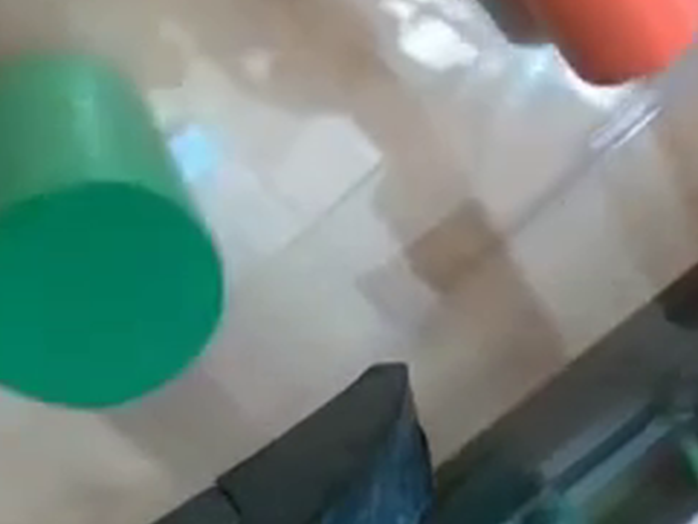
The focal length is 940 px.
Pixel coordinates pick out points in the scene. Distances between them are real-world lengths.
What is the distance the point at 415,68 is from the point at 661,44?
4.8cm

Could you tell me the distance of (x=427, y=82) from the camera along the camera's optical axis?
0.190m

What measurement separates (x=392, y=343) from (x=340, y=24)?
0.073m

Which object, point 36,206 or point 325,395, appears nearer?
point 36,206

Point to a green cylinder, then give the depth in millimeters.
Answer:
(79,270), 115 millimeters

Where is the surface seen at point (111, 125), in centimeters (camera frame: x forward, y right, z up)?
(13.4, -3.1, 1.8)

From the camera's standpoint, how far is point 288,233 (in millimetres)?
195

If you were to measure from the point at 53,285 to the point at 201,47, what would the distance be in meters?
0.073

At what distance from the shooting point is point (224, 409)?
0.209m

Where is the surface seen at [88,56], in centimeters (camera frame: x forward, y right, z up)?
(17.0, -4.3, 3.5)

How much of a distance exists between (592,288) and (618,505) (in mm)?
54

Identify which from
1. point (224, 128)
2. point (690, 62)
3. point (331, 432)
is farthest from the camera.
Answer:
point (690, 62)

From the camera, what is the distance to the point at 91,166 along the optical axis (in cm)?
11.6

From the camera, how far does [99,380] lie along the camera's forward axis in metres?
0.122

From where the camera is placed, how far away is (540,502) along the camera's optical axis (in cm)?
21.8

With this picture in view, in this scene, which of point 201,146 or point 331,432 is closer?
point 331,432

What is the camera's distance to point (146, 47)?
0.566 feet

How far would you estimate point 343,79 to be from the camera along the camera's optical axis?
0.184 m
